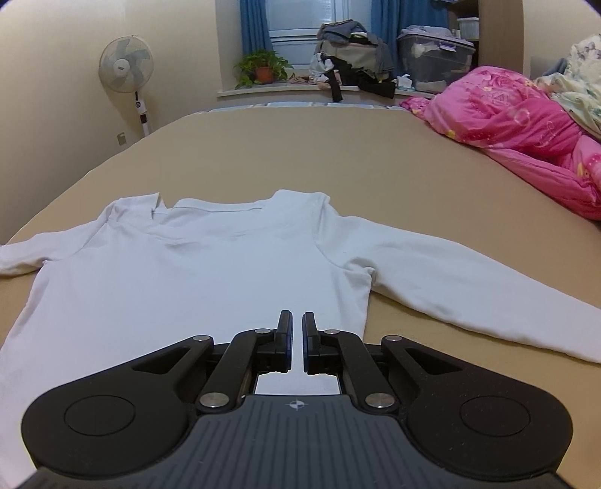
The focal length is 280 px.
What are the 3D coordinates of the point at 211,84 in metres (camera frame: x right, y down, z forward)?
(-0.585, -1.172, 1.644)

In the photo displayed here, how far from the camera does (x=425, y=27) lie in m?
1.366

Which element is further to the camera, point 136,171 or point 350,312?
point 136,171

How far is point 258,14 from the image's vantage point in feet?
5.573

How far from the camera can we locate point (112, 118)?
1.502 metres

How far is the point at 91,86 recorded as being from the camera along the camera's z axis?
1.232 m

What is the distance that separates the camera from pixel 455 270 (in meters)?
0.298

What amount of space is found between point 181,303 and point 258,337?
0.668 feet

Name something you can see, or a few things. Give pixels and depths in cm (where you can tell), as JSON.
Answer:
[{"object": "potted plant", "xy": [263, 68], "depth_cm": 179.8}, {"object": "white long-sleeved shirt", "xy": [195, 263], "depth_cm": 31.7}, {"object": "tan bed", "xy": [338, 151], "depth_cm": 65.3}, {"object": "standing fan", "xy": [126, 68], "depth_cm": 126.6}, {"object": "pink quilt", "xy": [526, 124]}]

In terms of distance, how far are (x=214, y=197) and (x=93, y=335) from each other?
31.8 centimetres

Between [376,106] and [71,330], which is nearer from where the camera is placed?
[71,330]

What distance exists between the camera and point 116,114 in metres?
1.527

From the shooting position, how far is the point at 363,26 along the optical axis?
1.750 m

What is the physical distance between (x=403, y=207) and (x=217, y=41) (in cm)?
183.1

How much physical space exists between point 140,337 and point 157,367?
0.670ft

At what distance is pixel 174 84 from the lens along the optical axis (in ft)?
5.294

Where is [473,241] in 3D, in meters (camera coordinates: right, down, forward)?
(0.264, -0.018, 0.359)

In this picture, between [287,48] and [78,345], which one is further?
[287,48]
